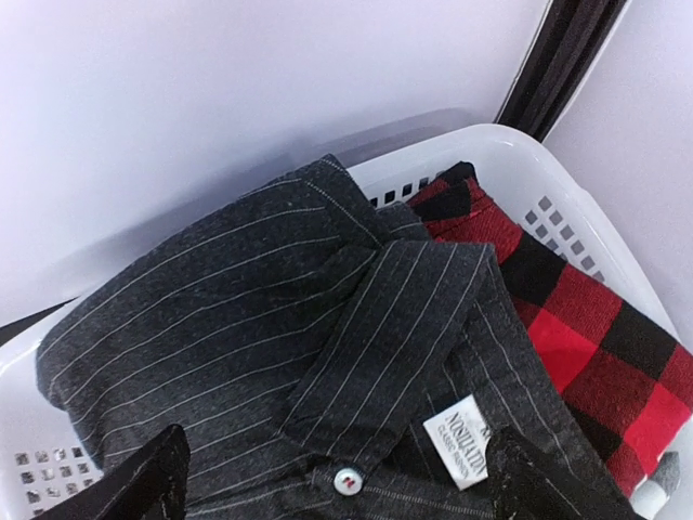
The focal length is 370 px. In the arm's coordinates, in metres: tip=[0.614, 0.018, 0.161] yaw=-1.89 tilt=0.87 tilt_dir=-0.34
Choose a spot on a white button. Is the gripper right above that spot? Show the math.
White button: pixel (348, 481)
Going straight down, the gripper lands at: (336, 440)
Error right in the image ≈ 0.005 m
Error up in the image ≈ -0.017 m
Image right, in the arm's axes = (cos(yaw), sin(yaw)) = (cos(-1.89), sin(-1.89)) = (-0.314, -0.949)
Image up, in the arm's axes = (-sin(yaw), cos(yaw)) = (0.949, -0.314)
Move = error right * image right + error up * image up = 0.005 * (-0.314, -0.949) + (-0.017) * (0.949, -0.314) = (-0.018, 0.001) m
Target = tip + move = (0.614, 0.018) + (-0.018, 0.001) = (0.596, 0.019) m
Length of the move = sqrt((-0.018)^2 + 0.001^2) = 0.018 m
Lined up (within 0.02 m)? 0.018 < 0.02, so yes
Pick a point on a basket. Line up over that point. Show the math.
Basket: pixel (47, 466)
Going straight down, the gripper lands at: (336, 440)
Error right in the image ≈ -0.157 m
Error up in the image ≈ -0.035 m
Image right, in the arm's axes = (cos(yaw), sin(yaw)) = (cos(-1.89), sin(-1.89)) = (-0.314, -0.949)
Image up, in the arm's axes = (-sin(yaw), cos(yaw)) = (0.949, -0.314)
Move = error right * image right + error up * image up = -0.157 * (-0.314, -0.949) + (-0.035) * (0.949, -0.314) = (0.016, 0.160) m
Target = tip + move = (0.614, 0.018) + (0.016, 0.160) = (0.630, 0.178) m
Length of the move = sqrt(0.016^2 + 0.160^2) = 0.161 m
Lined up before the move (within 0.02 m)? 0.161 >= 0.02, so no
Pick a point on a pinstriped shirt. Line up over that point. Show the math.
Pinstriped shirt: pixel (299, 327)
Going straight down, the gripper lands at: (336, 440)
Error right in the image ≈ -0.013 m
Error up in the image ≈ 0.043 m
Image right, in the arm's axes = (cos(yaw), sin(yaw)) = (cos(-1.89), sin(-1.89)) = (-0.314, -0.949)
Image up, in the arm's axes = (-sin(yaw), cos(yaw)) = (0.949, -0.314)
Move = error right * image right + error up * image up = -0.013 * (-0.314, -0.949) + 0.043 * (0.949, -0.314) = (0.045, -0.001) m
Target = tip + move = (0.614, 0.018) + (0.045, -0.001) = (0.659, 0.017) m
Length of the move = sqrt(0.045^2 + (-0.001)^2) = 0.045 m
Lined up before the move (within 0.02 m)? 0.045 >= 0.02, so no
